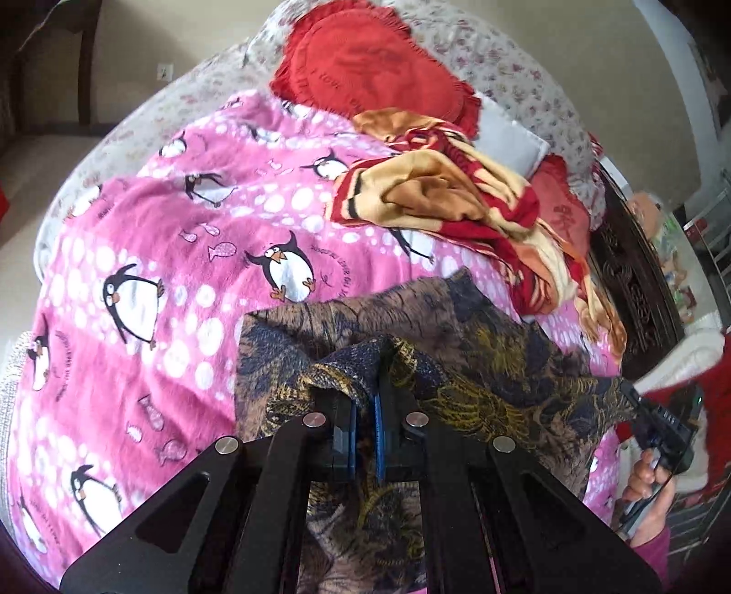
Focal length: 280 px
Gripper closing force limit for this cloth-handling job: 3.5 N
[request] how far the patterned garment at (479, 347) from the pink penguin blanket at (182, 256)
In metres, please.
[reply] I get 0.226 m.
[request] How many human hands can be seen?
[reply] One hand
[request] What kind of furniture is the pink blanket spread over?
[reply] It is spread over what looks like a bed or a large couch with a floral-patterned back.
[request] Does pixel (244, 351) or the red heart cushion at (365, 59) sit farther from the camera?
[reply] It would be the red heart cushion at (365, 59).
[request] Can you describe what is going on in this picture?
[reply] Black gripper jaws are holding a dark patterned cloth with yellowish designs above a pink blanket printed with penguins. A crumpled red, orange and cream cloth lies further back, near red frilled cushions and a white pillow. On the right, a hand holds another black device that is gripping the dark cloth too.
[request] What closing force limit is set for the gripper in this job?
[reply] The gripper's closing force limit is set to 3.5 N.
